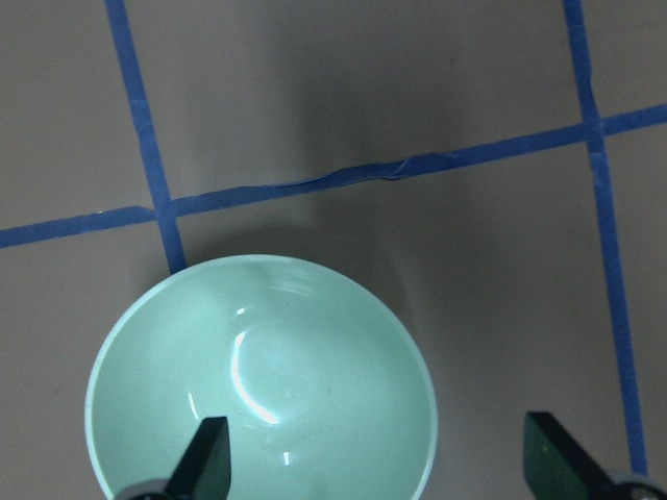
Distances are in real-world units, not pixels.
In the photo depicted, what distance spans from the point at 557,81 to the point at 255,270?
189 mm

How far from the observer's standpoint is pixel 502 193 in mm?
266

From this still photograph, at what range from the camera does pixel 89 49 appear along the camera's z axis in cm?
25.2

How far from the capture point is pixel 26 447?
27.6cm

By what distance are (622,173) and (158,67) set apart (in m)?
0.258

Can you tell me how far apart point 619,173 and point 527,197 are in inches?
2.08

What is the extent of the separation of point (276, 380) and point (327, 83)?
0.533ft

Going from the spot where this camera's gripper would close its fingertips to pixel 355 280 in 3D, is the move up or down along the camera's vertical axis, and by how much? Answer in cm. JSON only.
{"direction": "up", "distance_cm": 4.1}

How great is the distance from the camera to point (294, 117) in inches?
10.19

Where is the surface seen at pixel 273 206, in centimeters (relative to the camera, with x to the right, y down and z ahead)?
(-3.4, -2.5, 26.4)

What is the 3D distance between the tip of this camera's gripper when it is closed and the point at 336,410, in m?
0.107

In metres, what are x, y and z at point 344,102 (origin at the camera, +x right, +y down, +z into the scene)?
(0.004, -0.080, 0.259)

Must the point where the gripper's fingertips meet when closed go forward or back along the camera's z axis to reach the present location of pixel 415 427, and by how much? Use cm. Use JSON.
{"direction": "forward", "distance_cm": 5.9}

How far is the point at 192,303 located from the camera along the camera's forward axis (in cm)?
23.4

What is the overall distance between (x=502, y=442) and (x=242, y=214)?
20.0 centimetres

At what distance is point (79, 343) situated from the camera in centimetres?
27.0

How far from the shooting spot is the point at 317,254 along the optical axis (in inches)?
10.53

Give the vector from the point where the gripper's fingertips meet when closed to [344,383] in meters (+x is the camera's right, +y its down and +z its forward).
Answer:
(-0.008, 0.014, 0.101)

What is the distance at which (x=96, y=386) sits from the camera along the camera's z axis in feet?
0.678

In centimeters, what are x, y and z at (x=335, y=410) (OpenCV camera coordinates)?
(-0.1, 8.6, 26.3)

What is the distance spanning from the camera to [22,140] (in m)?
0.257

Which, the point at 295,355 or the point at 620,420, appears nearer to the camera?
the point at 295,355

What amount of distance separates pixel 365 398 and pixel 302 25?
199mm
